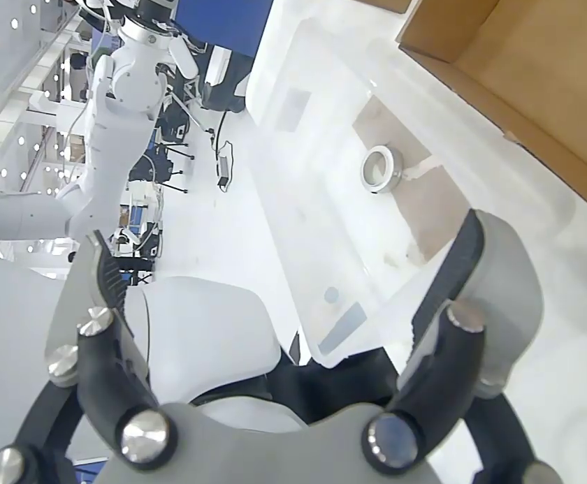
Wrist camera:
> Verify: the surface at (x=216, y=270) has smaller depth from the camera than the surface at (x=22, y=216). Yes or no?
no
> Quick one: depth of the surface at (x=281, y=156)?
45.6 cm
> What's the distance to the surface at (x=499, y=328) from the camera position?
8.4 cm
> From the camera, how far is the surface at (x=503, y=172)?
26.2 cm
